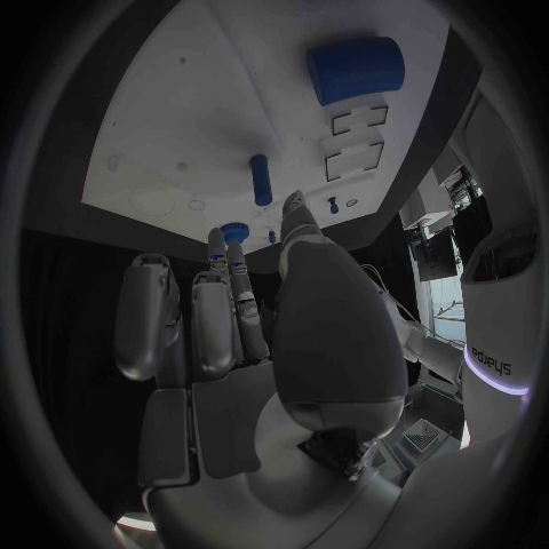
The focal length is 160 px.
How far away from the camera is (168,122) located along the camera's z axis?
0.075 meters

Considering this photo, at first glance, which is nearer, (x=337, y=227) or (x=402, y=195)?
(x=402, y=195)

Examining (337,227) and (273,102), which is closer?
(273,102)

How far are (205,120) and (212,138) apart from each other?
16 mm

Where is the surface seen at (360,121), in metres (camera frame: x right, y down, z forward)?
(0.082, -0.112, 0.100)

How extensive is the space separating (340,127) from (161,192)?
0.664ft

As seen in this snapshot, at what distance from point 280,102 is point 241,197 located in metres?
0.117

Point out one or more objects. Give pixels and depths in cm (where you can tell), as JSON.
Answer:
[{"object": "thick cylinder", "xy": [357, 69]}, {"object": "board", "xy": [195, 114], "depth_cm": 7.8}]

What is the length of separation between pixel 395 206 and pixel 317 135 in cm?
32.6

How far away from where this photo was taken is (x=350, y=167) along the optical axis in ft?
0.486

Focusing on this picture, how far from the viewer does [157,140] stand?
8.2cm

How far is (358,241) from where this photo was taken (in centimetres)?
57.5

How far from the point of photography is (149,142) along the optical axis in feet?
0.264

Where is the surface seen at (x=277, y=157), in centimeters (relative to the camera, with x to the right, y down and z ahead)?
(0.6, -9.2, 13.5)

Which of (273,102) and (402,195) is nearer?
(273,102)

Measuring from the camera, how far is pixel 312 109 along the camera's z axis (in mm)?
101

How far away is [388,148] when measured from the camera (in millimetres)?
137

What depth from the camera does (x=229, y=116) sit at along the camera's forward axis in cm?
8.7
